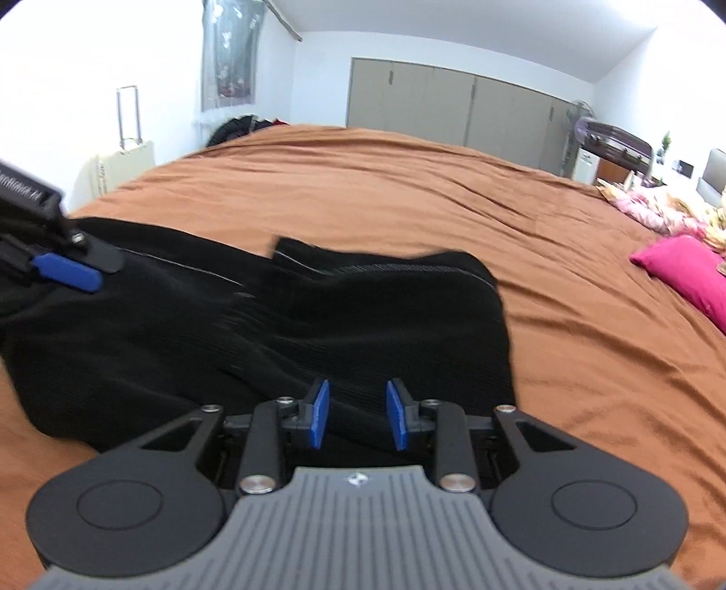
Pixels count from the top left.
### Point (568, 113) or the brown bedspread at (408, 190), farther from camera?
point (568, 113)

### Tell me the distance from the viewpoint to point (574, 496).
0.05 metres

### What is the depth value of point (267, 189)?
0.59 metres

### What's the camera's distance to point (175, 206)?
0.51 metres

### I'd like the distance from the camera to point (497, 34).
2.28 metres

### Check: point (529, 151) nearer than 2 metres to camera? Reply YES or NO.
NO

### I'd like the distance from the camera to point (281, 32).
2.48 metres

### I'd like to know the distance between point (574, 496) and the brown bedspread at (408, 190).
0.65 metres

